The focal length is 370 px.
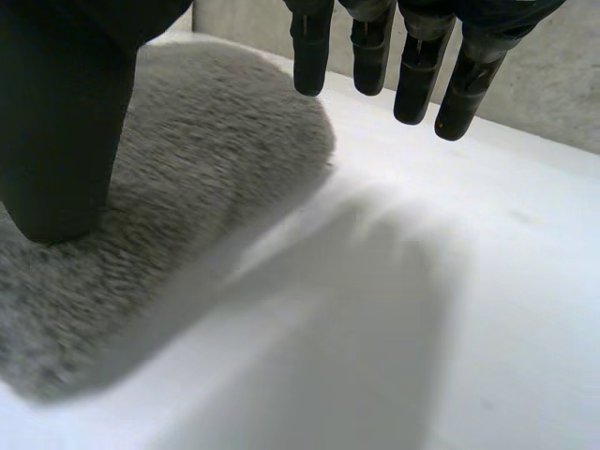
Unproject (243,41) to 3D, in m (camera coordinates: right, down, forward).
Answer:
(-0.114, -0.386, 0.787)

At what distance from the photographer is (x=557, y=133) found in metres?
0.513

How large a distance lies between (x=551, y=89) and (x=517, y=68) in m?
0.054

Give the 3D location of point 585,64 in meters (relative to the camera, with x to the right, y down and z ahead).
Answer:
(0.372, -0.203, 0.472)

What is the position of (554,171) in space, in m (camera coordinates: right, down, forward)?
(0.287, -0.057, 0.408)

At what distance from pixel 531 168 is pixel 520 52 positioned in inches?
8.30

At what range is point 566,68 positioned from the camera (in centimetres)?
48.4

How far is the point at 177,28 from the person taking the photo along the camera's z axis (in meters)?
0.812

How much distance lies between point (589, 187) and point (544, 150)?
0.104 metres

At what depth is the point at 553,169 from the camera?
1.355 ft

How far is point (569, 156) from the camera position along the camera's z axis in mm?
465

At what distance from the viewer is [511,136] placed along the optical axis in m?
0.495

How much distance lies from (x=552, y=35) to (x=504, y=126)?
123mm

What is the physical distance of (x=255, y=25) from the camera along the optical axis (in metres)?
0.754

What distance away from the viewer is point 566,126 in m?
0.504

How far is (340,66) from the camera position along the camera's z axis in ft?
2.205

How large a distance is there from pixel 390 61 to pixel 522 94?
209mm
